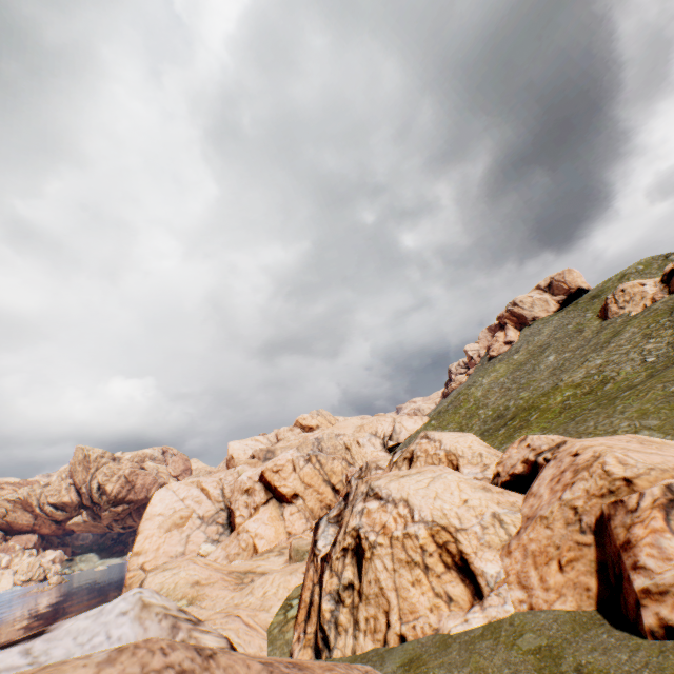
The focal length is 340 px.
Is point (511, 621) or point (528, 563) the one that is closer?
point (511, 621)

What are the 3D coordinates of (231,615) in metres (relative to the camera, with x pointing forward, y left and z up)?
(18.39, 5.78, -15.20)

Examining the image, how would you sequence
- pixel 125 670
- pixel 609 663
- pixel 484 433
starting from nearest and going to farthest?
pixel 125 670
pixel 609 663
pixel 484 433

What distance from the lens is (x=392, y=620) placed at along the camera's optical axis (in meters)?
13.4

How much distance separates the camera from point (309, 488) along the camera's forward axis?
6531 centimetres

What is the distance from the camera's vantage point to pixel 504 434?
44656 mm

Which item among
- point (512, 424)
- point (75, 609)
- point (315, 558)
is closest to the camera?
point (315, 558)

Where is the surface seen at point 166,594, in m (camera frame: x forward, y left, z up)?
(26.97, 13.61, -20.61)

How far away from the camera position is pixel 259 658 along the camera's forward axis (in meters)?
6.51

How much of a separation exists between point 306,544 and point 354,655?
22960 millimetres

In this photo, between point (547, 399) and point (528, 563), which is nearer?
point (528, 563)

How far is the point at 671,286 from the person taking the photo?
192 ft

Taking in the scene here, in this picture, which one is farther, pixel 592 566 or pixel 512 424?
pixel 512 424

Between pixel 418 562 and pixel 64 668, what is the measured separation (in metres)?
12.6

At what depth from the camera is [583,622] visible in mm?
9000

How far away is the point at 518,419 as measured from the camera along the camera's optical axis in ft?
154

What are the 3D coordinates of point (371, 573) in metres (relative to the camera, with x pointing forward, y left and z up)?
(15.05, -1.53, -10.56)

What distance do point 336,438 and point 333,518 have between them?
52940 mm

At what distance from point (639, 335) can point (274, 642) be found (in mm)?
58582

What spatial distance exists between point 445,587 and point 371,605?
11.3 ft

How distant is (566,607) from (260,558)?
3443 centimetres

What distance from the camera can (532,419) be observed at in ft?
142

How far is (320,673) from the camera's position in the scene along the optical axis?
647cm
